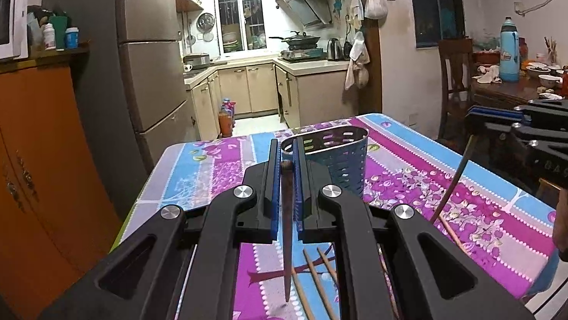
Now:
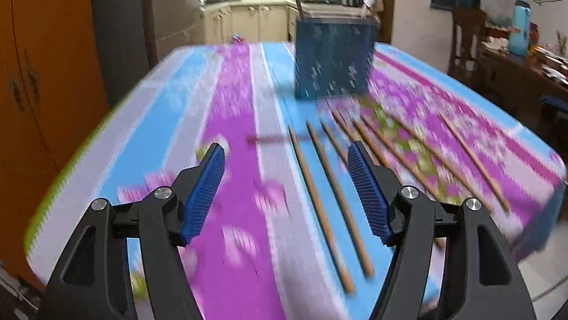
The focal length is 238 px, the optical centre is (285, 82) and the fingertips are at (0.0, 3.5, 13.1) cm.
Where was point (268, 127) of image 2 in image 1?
[267, 260]
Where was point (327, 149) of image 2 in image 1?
[324, 277]
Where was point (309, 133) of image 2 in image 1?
[306, 262]
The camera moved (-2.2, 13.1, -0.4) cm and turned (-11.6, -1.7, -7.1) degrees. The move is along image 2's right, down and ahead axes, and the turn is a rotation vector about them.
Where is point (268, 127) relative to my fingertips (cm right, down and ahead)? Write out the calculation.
Match in image 1: (267, 260)
Lens distortion: too large to triangulate
Depth ≈ 32.8 cm
Right of the camera = (x − centre x) × depth / focal length = (268 − 285) × 32.8 / 238 = -2.3 cm
Down from the camera = (y − centre y) × depth / focal length = (127 − 82) × 32.8 / 238 = 6.2 cm
From the fingertips = (right, down, depth) − fingertips = (-2.3, 6.2, 32.8) − (0.0, 3.5, 13.1) = (-2.3, 2.7, 19.7) cm
Between the fingers? no
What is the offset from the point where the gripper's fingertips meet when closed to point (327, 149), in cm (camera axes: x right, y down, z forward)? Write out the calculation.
Match in image 1: (324, 277)
Lens distortion: too large to triangulate
Depth ≈ 28.4 cm
Right of the camera ≈ 5.3 cm
Down from the camera ≈ 8.3 cm
From the fingertips = (right, down, depth) − fingertips = (5.3, 8.3, 28.4) − (0.0, 3.5, 13.1) = (5.3, 4.8, 15.3) cm
Between the fingers? no
